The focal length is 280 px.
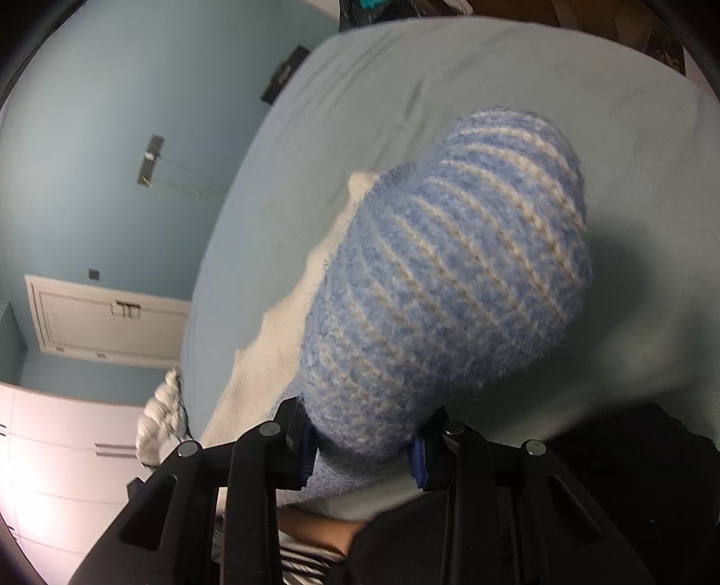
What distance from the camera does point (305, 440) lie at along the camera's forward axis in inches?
3.20

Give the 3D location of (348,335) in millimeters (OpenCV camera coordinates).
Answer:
(-4, 9, 74)

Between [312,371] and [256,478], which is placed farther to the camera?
[312,371]

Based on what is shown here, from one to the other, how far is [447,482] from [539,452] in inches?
1.19

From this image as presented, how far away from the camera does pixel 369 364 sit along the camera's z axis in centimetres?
7.3

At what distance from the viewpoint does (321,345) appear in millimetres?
81

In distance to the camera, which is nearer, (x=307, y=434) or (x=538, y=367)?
(x=307, y=434)

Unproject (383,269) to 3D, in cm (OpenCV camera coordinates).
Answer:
(0.5, -0.7, 6.7)

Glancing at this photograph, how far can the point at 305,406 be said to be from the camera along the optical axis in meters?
0.092

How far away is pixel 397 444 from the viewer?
0.087 meters

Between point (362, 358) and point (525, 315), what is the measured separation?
44 mm

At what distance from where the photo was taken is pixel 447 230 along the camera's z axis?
6.1 centimetres

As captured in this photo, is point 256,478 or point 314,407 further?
point 314,407

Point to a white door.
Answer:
[107, 315]

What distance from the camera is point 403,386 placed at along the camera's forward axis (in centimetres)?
7.4

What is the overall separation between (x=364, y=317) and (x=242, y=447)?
5.3 cm

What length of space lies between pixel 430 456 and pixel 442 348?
0.036 meters

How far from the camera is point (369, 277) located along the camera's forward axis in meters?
0.070
